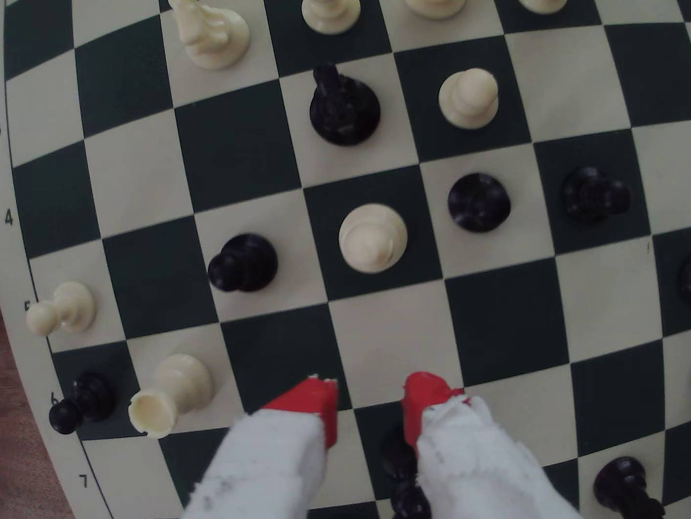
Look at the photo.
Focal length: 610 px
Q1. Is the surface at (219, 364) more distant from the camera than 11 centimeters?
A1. yes

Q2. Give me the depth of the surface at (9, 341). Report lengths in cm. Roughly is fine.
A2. approx. 20 centimeters

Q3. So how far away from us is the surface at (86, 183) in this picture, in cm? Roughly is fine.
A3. approx. 19 centimeters

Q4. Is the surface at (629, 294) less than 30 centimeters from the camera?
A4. yes

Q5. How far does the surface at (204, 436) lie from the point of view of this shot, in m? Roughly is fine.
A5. approx. 0.20 meters

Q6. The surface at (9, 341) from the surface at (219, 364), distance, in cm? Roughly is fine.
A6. approx. 9 centimeters

